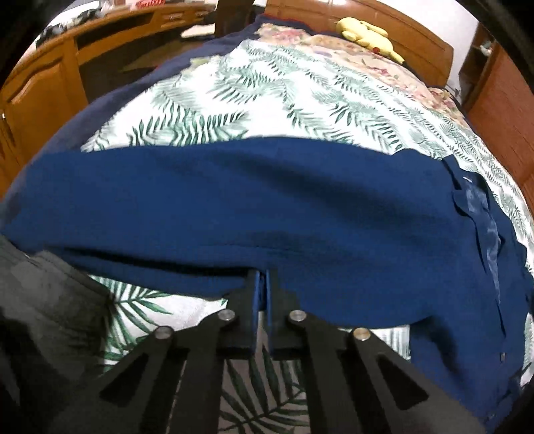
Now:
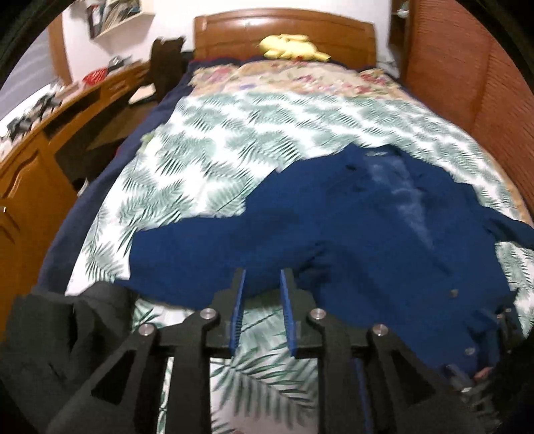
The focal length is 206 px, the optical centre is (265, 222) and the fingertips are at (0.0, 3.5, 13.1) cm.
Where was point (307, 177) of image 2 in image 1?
[423, 176]
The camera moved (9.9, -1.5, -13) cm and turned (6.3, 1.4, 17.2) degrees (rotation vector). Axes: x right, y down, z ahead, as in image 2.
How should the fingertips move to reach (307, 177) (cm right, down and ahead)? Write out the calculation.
Same point in image 1: (423, 176)
Lens distortion: too large to triangulate
Depth by eye ~ 33.3 cm
Right of the camera ~ 7.1 cm
Down from the camera ~ -7.5 cm
From the fingertips = (right, down, depth) - fingertips = (7.1, -7.5, 33.3) - (0.0, 3.5, 13.1) = (7.1, -11.0, 20.2) cm
Would closing now pinch that exact spot? no
